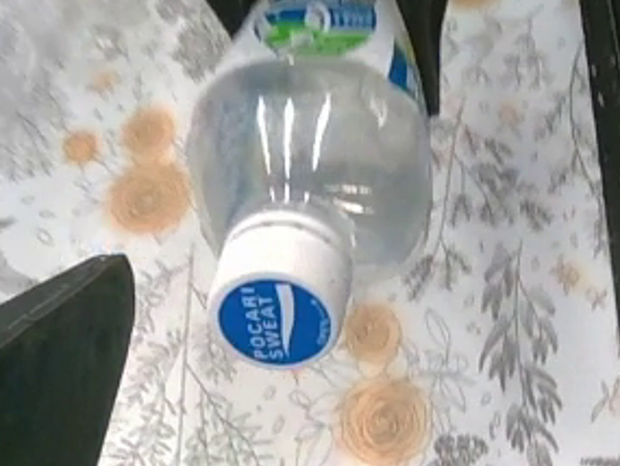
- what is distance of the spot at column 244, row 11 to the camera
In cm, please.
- About 26 cm
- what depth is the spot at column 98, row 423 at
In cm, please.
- About 14 cm
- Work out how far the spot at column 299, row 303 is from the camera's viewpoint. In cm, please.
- About 18 cm
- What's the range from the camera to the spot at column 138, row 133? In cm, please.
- About 48 cm
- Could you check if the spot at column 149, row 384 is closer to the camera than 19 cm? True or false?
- False
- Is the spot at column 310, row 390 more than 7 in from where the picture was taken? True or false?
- True
